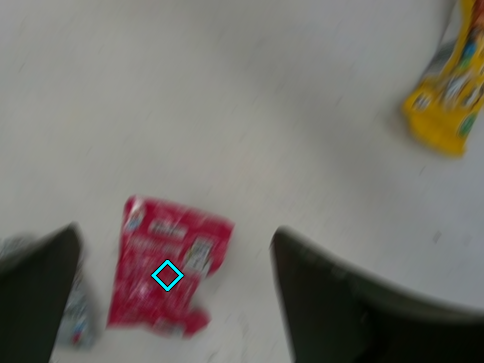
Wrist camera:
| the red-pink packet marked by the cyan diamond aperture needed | 3.0 inches. |
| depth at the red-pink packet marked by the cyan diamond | 10.8 inches. |
